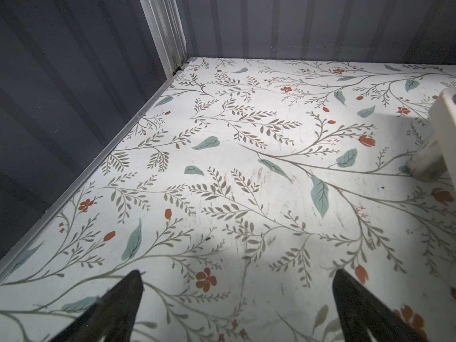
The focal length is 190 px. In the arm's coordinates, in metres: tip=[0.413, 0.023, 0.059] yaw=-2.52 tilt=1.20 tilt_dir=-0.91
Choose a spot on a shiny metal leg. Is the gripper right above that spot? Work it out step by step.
Shiny metal leg: pixel (425, 165)
Where the gripper would land: (242, 301)
Error right in the picture ≈ 0.159 m
Error up in the picture ≈ 0.084 m
Picture right, in the arm's axes = (cos(yaw), sin(yaw)) = (cos(-2.52), sin(-2.52)) = (-0.813, -0.582)
Picture up, in the arm's axes = (-sin(yaw), cos(yaw)) = (0.582, -0.813)
Move = error right * picture right + error up * picture up = 0.159 * (-0.813, -0.582) + 0.084 * (0.582, -0.813) = (-0.080, -0.161) m
New position = tip + move = (0.413, 0.023) + (-0.080, -0.161) = (0.333, -0.138) m
Length of the move = sqrt((-0.080)^2 + (-0.161)^2) = 0.180 m
Lined up (within 0.02 m)? 0.180 >= 0.02, so no
